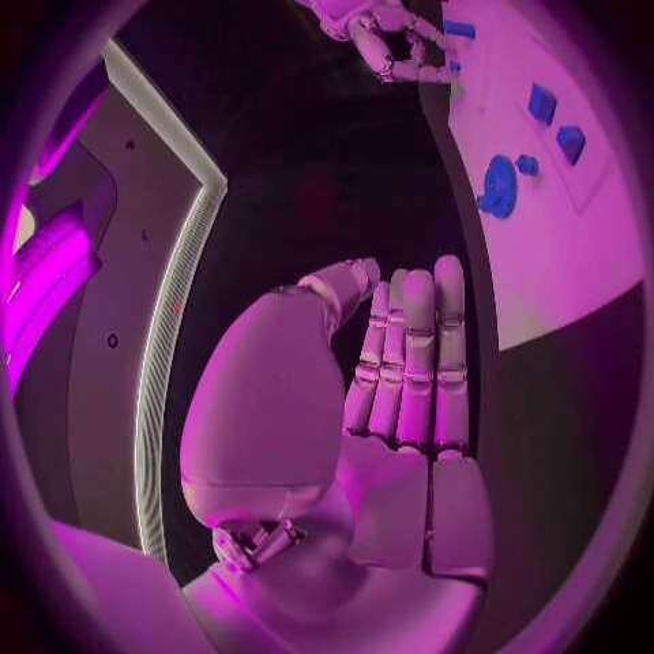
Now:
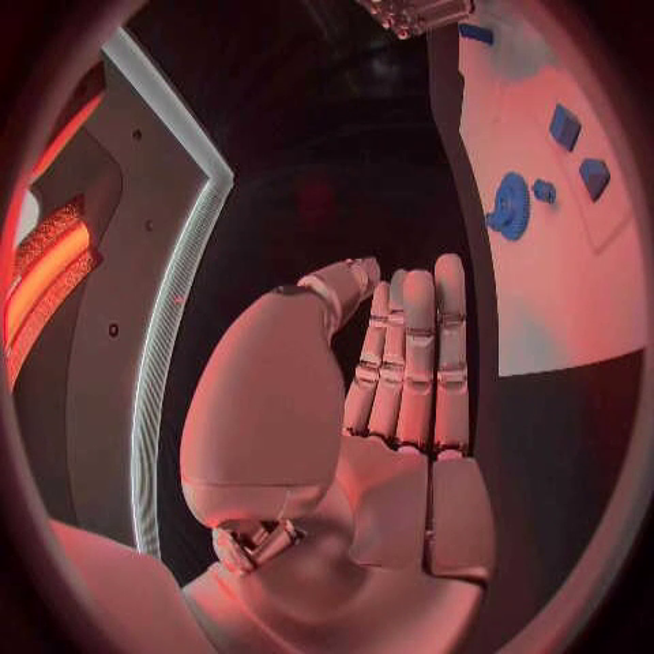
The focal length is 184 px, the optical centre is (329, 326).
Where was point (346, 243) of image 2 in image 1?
[343, 240]
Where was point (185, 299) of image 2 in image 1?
[184, 302]
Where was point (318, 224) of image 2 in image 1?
[314, 223]
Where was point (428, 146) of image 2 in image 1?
[419, 142]
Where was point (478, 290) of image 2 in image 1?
[474, 273]
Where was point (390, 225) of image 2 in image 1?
[385, 220]
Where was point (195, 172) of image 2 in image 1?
[189, 179]
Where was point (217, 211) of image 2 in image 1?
[212, 217]
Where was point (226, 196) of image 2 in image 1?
[221, 202]
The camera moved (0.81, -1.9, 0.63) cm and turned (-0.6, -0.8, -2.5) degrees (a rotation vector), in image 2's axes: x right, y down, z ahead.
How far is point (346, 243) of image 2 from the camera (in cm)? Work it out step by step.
Match in image 1: (343, 240)
Lens distortion: too large to triangulate
Depth by eye ≈ 69.4 cm
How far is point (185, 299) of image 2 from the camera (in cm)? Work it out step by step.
Match in image 1: (184, 302)
Lens distortion: too large to triangulate
Depth by eye ≈ 115.1 cm
